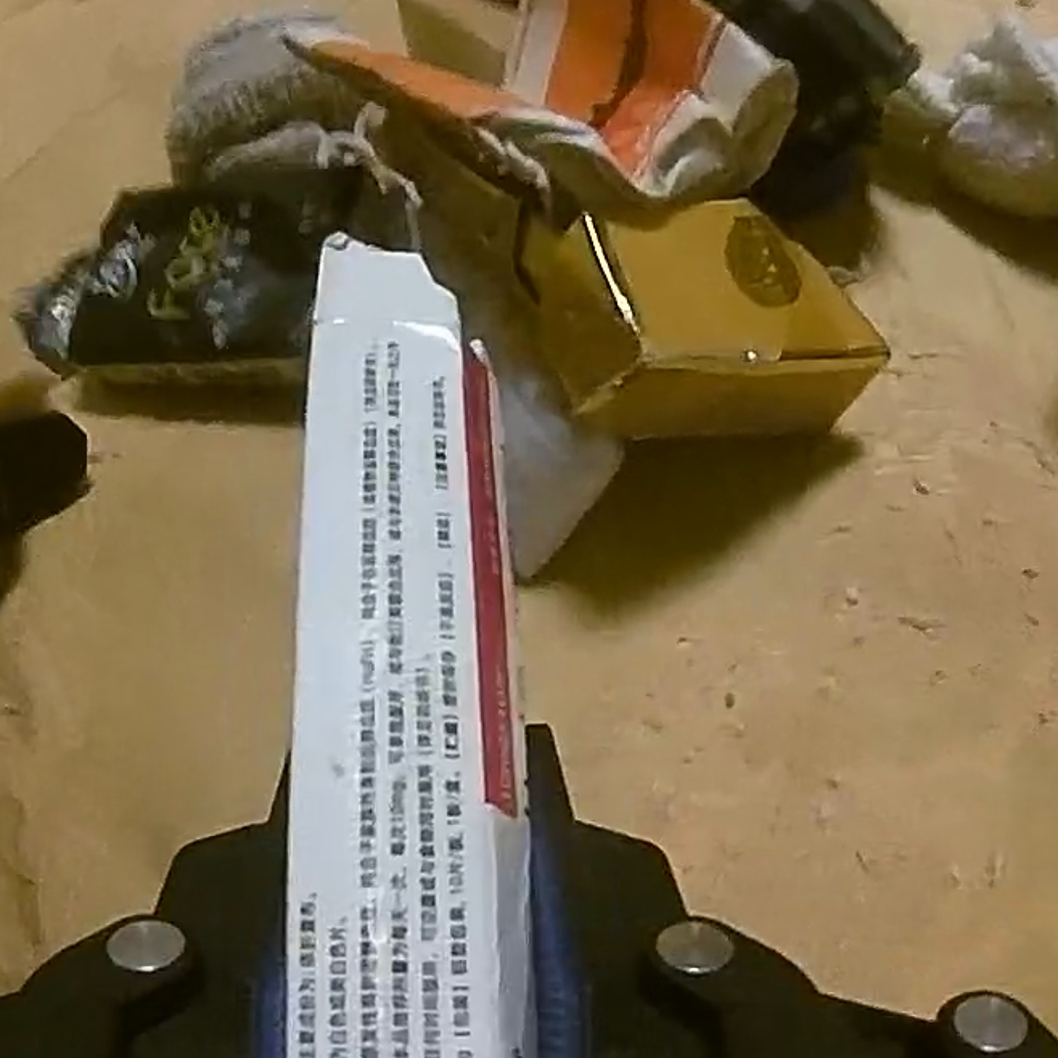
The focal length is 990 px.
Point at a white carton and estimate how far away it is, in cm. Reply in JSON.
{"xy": [407, 814], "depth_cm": 8.4}
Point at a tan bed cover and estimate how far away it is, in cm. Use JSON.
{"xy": [1025, 713], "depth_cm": 12.9}
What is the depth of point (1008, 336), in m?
0.169
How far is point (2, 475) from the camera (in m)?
0.153
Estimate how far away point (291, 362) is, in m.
0.171
